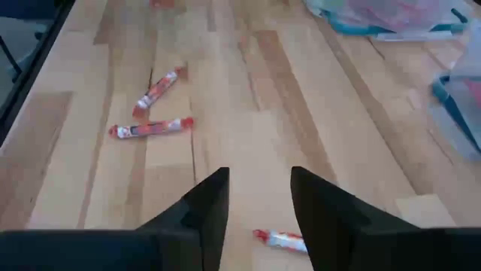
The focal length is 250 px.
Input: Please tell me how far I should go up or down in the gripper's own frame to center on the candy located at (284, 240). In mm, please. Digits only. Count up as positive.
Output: -86
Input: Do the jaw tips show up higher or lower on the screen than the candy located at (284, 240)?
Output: higher
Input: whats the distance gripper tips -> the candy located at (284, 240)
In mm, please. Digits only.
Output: 103
